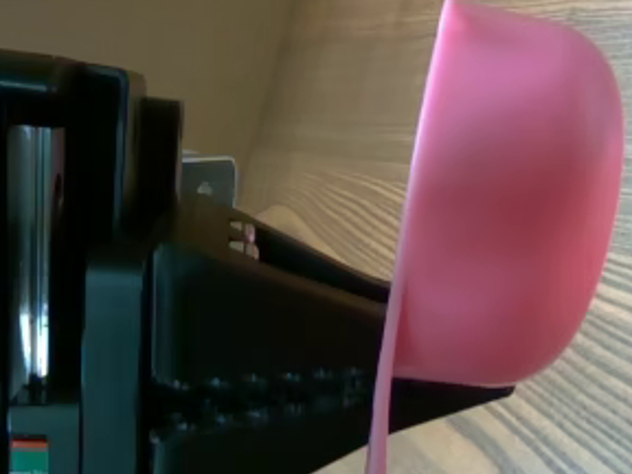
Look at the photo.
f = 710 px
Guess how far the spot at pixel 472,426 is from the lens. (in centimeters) The camera is 39.4 cm from the spot at pixel 472,426.
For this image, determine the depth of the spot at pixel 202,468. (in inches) It's roughly 4.6 in from the lens.
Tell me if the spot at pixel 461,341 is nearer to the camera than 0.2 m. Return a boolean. True
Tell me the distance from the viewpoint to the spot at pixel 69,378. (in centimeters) The depth is 11.4 cm.
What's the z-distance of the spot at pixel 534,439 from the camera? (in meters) About 0.352 m from the camera.
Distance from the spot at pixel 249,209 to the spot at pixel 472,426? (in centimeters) Around 45.3 cm.
